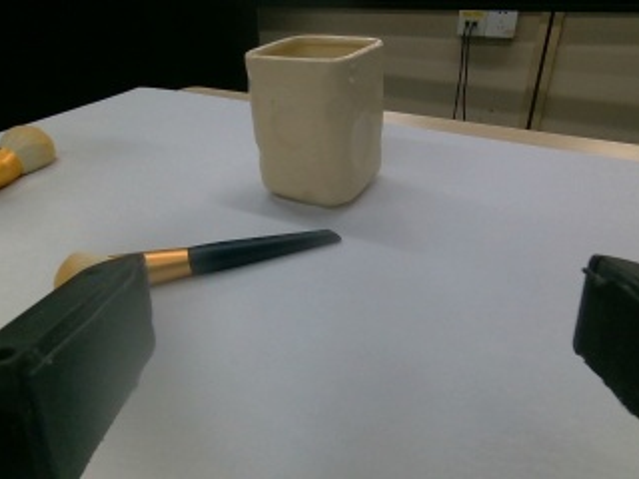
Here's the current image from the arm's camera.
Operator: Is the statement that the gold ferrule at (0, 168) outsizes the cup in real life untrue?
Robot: yes
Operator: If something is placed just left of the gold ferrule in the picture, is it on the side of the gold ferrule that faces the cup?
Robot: no
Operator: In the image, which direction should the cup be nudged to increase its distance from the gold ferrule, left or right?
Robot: right
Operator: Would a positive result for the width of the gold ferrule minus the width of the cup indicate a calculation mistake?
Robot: yes
